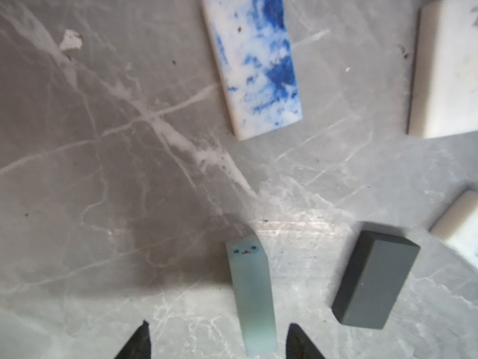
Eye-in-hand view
(1) In the wrist image, what vertical offset does the blue eraser at pixel (244, 8) have from the end effector's pointing axis?
Solution: Up: 10.3 centimetres
(2) How far sideways must you move the gripper to be aligned with the blue eraser at pixel (244, 8)?
Solution: Right: 0.7 centimetres
(3) How far do I shift left or right to line up with the pale eraser at pixel (460, 31)?
Solution: Right: 8.2 centimetres
(4) How far forward along the tool axis does the blue eraser at pixel (244, 8) sit relative to the gripper's fingertips?
Solution: 3.1 centimetres
(5) how far ahead of the gripper tips is the pale eraser at pixel (460, 31) along its axis
Solution: 3.7 centimetres
